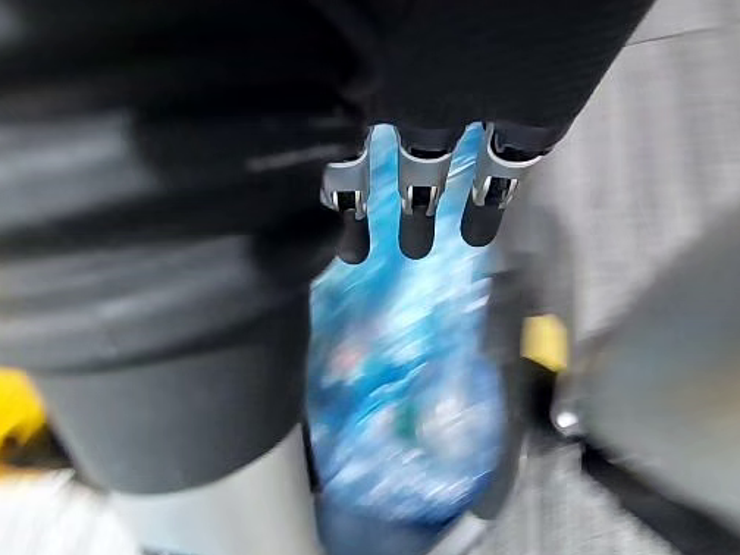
Of the spot at pixel [329, 173] and the spot at pixel [510, 27], the camera is closer to the spot at pixel [510, 27].
Relative to the camera, the spot at pixel [659, 291] sits at a depth of 4.9 inches.
Ranking the spot at pixel [665, 414] and the spot at pixel [611, 448] by depth, the farther comes out as the spot at pixel [611, 448].
Seen from the camera, the spot at pixel [723, 483] lies at a depth of 4.4 inches.
